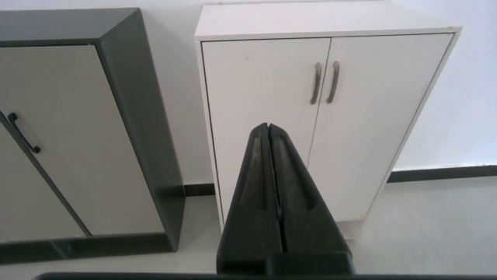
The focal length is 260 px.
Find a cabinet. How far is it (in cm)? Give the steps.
Pixel: (326, 117)
Opposite edges: (205, 114), (421, 110)
Span in the image = sqrt((421 - 205)**2 + (114 - 110)**2) = 216 px
Actual span ~ 51.6 cm
Distance = focal length * actual span / span in the image = 260 * 51.6 / 216 = 62.1 cm
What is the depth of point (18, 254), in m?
0.95
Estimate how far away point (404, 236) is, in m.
1.03
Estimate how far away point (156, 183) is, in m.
0.77
